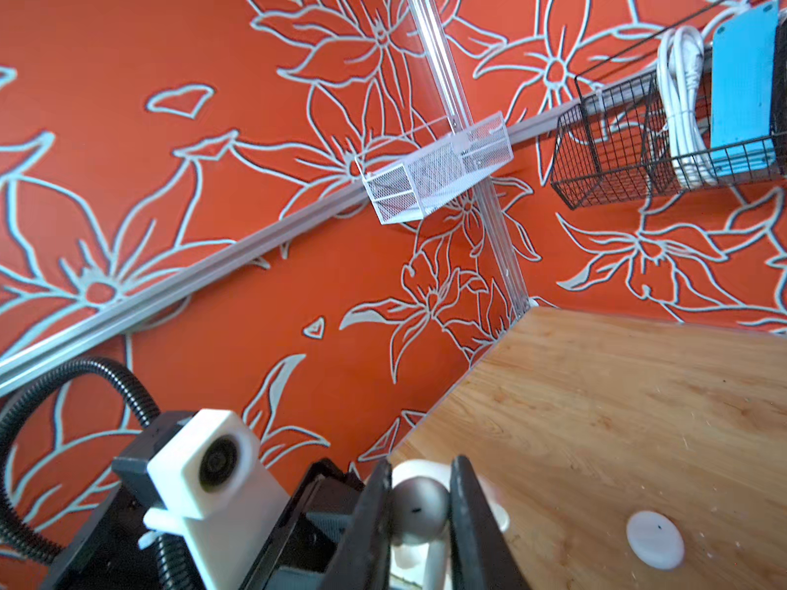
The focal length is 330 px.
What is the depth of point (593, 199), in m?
0.518
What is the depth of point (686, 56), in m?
0.380
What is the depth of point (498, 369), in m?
0.697
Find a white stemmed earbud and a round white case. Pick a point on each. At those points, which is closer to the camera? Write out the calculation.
White stemmed earbud: pixel (418, 503), depth ≈ 7.7 cm
Round white case: pixel (655, 540), depth ≈ 33.8 cm
Compare the depths: 7.7 < 33.8
Answer: white stemmed earbud
